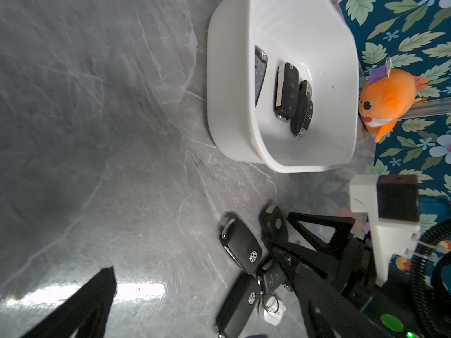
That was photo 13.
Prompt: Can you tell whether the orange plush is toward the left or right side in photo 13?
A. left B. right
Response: B

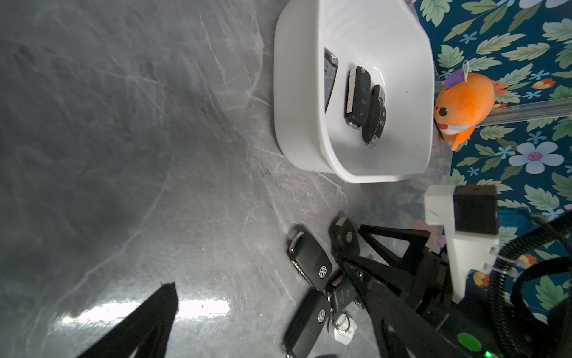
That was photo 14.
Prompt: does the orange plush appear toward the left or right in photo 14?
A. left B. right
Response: B

